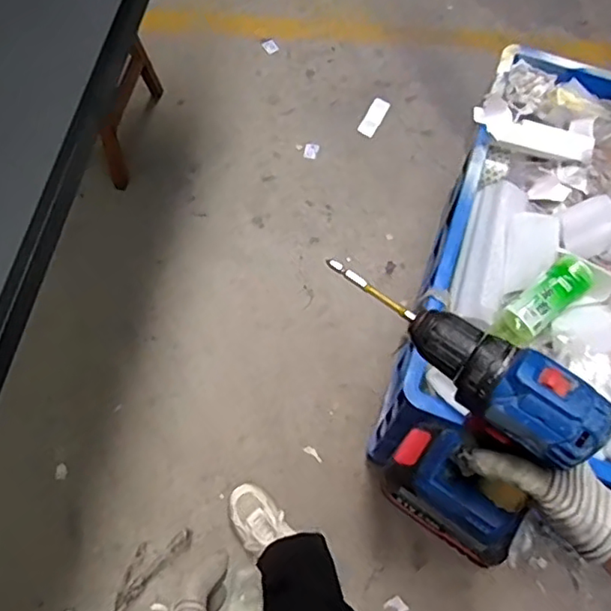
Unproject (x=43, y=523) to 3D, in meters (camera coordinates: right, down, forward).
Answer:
(-0.599, 0.497, 1.412)

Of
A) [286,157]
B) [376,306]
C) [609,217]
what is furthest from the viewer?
[286,157]

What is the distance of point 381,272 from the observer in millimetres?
1670

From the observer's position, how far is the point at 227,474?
144.7 cm

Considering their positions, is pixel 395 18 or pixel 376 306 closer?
pixel 376 306

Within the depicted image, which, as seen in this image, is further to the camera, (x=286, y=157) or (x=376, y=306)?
(x=286, y=157)

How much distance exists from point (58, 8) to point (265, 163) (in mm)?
871

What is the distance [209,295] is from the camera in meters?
1.623

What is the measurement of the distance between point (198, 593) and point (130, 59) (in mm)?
1508

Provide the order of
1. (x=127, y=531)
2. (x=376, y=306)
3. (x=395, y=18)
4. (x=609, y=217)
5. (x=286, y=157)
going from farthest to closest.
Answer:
(x=395, y=18)
(x=286, y=157)
(x=376, y=306)
(x=127, y=531)
(x=609, y=217)

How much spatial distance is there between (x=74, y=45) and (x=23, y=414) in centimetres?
87.9

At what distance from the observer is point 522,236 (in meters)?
1.026

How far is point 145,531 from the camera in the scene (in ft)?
4.627

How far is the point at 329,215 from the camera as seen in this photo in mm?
1722

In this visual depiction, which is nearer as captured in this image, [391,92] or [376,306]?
[376,306]

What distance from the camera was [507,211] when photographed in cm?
103.1

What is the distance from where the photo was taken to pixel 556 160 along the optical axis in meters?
1.127

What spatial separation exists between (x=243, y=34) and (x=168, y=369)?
111.4 cm

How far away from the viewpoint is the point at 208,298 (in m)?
1.619

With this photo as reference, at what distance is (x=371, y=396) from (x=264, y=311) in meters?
0.360

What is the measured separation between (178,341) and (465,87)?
3.598 feet

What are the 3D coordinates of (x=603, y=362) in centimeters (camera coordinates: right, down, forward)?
(46.7, 8.8, 94.3)

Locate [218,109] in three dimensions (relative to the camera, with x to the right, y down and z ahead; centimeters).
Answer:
(-26.8, -60.6, 182.2)
